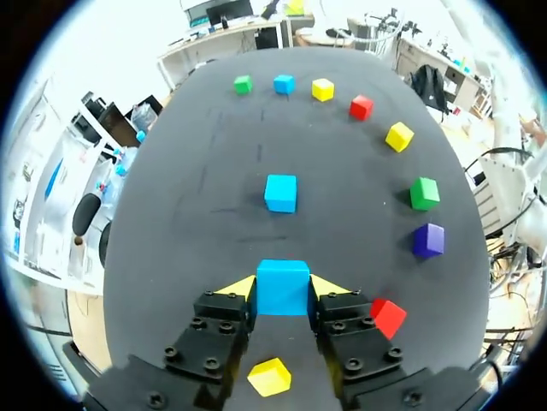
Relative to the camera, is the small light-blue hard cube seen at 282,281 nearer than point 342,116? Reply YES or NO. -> YES
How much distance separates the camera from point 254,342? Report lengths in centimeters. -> 15.0 centimeters
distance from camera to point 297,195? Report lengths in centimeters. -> 21.1 centimeters
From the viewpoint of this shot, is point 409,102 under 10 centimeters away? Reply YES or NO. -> NO
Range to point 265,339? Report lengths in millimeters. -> 151 millimeters
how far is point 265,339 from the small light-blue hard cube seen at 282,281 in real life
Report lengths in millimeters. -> 111 millimeters
